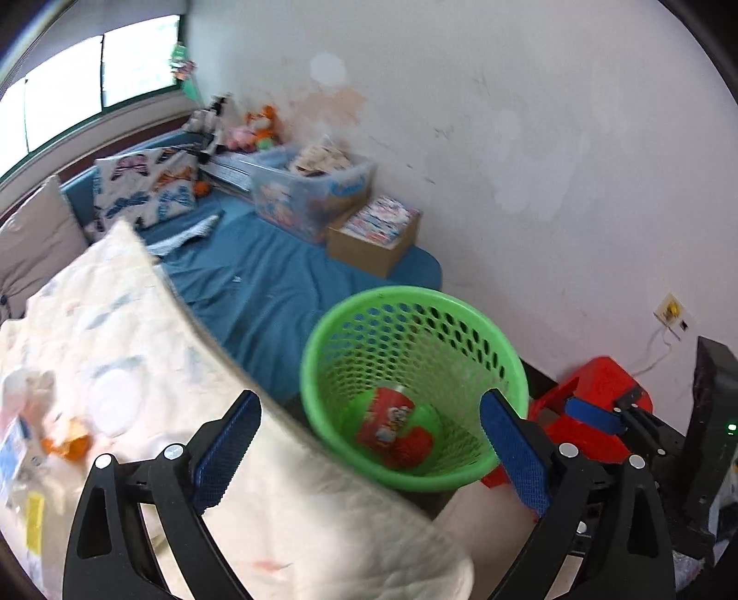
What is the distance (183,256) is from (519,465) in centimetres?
104.3

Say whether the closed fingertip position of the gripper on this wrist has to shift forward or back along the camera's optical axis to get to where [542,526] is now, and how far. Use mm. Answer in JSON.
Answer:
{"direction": "back", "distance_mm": 91}

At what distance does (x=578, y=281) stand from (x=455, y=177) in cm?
48.4

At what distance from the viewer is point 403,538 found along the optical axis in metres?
0.159

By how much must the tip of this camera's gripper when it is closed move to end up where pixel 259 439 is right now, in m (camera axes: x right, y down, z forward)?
(-0.087, 0.067, 0.072)

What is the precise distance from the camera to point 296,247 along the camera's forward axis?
2.922ft

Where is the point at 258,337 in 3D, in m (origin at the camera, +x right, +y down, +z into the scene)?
(-0.264, 0.055, 0.648)

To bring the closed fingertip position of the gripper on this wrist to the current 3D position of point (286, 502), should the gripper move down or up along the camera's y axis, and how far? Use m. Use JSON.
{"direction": "down", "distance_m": 0.105}

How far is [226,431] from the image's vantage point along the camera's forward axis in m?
0.080

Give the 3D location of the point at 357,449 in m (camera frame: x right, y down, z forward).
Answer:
(-0.017, 0.230, 0.447)

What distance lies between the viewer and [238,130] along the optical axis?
1065 mm

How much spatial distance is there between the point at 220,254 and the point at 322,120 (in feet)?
2.115

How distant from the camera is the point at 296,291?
29.75 inches

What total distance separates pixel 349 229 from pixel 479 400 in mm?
638

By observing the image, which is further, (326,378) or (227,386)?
(326,378)

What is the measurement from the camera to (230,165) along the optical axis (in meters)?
1.085

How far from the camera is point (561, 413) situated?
0.792m

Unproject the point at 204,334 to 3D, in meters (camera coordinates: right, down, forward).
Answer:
(-0.183, 0.023, 0.281)

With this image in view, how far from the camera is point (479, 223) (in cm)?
79.4

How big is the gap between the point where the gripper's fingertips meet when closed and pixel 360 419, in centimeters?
38.2

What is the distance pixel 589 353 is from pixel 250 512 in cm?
101.4

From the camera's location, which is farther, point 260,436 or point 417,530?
point 260,436

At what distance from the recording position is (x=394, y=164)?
860 mm

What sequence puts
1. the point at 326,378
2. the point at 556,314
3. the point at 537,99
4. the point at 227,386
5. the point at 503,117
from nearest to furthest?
1. the point at 227,386
2. the point at 326,378
3. the point at 537,99
4. the point at 503,117
5. the point at 556,314

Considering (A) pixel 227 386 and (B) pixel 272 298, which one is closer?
(A) pixel 227 386

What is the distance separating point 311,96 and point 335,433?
1173 millimetres

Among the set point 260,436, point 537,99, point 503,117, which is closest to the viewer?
point 260,436
